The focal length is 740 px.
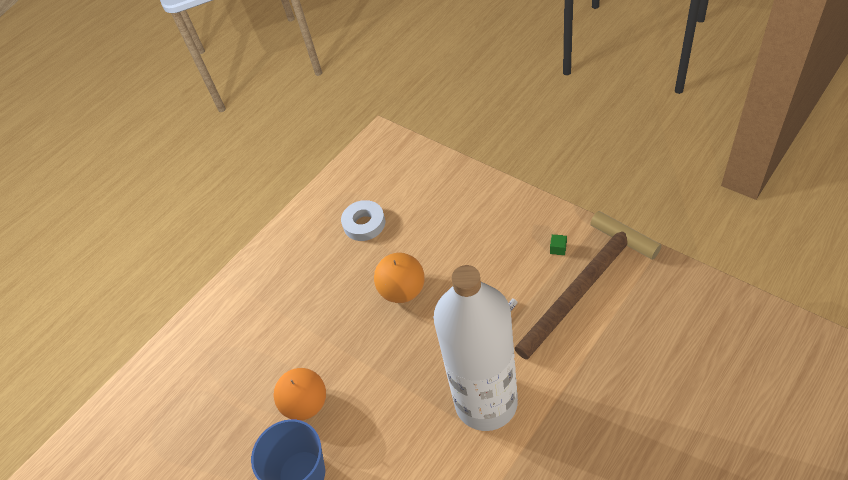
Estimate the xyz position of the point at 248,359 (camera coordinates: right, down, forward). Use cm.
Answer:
(-26.5, 18.1, 111.2)

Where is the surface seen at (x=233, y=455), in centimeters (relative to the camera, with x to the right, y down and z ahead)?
(-26.5, 30.0, 102.3)

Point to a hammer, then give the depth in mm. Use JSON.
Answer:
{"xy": [587, 277], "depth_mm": 1088}

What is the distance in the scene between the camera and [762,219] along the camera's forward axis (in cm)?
209.7

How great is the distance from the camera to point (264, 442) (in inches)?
37.70

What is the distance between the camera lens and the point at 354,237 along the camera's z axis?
1215mm

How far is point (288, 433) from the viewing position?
97.5 centimetres

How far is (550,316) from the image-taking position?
105.7cm

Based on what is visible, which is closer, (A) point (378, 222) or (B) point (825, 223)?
(A) point (378, 222)

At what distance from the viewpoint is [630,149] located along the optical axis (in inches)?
91.32

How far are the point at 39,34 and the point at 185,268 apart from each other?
5.237 feet

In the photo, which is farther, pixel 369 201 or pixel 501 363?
pixel 369 201

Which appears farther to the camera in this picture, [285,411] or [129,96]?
[129,96]

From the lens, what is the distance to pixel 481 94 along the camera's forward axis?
100.85 inches

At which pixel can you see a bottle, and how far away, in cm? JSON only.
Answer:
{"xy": [477, 350], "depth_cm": 81.2}

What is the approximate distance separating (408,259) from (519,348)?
8.30 inches

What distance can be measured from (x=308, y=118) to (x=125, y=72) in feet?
2.83

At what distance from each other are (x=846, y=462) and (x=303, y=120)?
2067 millimetres

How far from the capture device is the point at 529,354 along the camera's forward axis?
1.03 m
